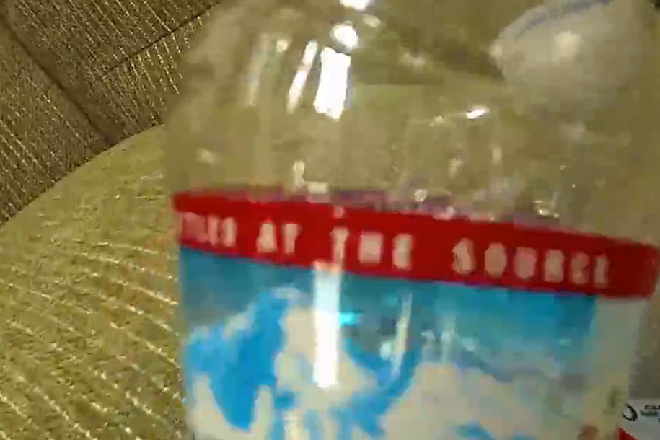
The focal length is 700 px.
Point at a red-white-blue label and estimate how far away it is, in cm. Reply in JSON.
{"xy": [402, 384], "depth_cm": 6.9}
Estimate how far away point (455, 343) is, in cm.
6.8
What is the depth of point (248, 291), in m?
0.07
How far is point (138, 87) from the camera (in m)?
0.52
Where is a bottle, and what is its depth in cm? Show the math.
Location: (389, 7)
Edges: (181, 358), (636, 338)
Span in pixels = √((636 - 181)² + (358 - 338)²) = 455 px
Physical span ≈ 5.2 cm
Depth = focal length · physical span / span in pixels = 700 · 5.2 / 455 = 8.0 cm
